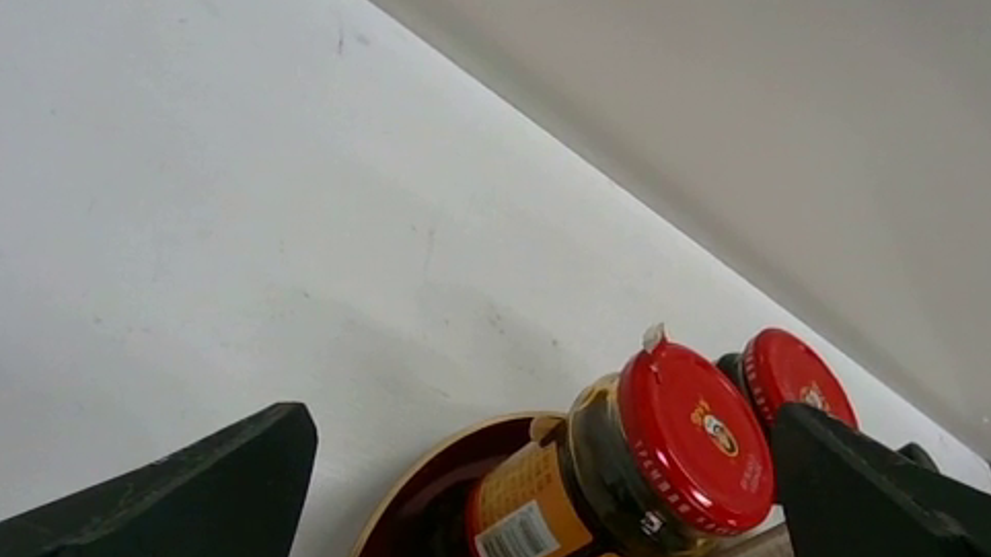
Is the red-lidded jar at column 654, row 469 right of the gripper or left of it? right
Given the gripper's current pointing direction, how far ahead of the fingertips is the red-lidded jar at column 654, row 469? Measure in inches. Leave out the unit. 1.4
